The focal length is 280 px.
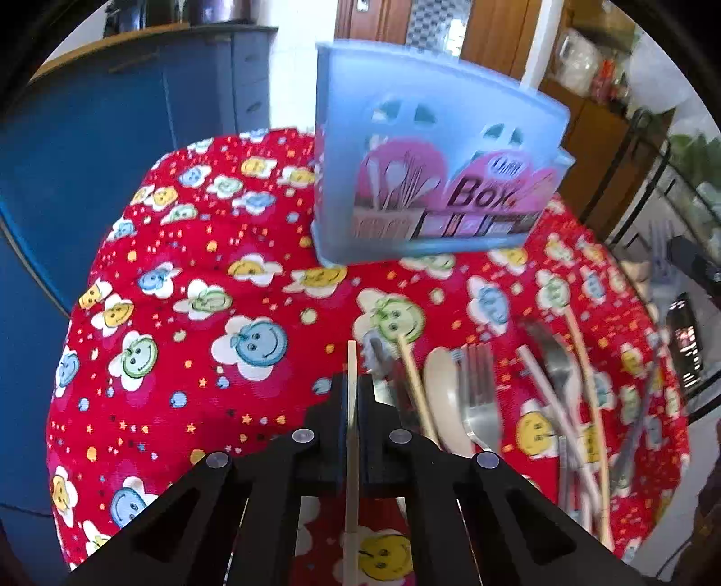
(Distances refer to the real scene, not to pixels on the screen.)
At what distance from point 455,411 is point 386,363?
44 mm

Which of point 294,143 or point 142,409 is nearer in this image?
point 142,409

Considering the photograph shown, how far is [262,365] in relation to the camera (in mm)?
128

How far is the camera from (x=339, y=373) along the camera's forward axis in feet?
0.379

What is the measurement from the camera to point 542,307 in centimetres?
17.9

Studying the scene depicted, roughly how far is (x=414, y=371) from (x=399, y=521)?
75 mm

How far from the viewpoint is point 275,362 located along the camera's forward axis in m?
0.130

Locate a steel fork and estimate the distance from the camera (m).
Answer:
(480, 392), 0.137 m

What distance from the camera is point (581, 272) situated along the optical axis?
202 mm

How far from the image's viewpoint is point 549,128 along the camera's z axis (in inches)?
4.38

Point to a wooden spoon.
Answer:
(444, 397)

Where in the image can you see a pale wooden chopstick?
[352,451]

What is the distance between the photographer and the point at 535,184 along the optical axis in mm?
152

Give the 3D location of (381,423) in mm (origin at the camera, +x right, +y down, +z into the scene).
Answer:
(9, 38, 87)

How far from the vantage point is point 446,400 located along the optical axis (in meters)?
0.128

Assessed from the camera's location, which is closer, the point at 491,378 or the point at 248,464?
the point at 248,464

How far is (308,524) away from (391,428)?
0.065 m

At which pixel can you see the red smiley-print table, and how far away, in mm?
[189,280], 168 mm

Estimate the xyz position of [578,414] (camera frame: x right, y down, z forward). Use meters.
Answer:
(0.149, 0.070, 0.131)

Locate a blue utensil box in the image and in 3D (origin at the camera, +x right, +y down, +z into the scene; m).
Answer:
(433, 167), at (0.041, -0.075, 0.129)

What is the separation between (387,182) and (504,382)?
13.1 cm

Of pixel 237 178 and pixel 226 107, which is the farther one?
pixel 226 107
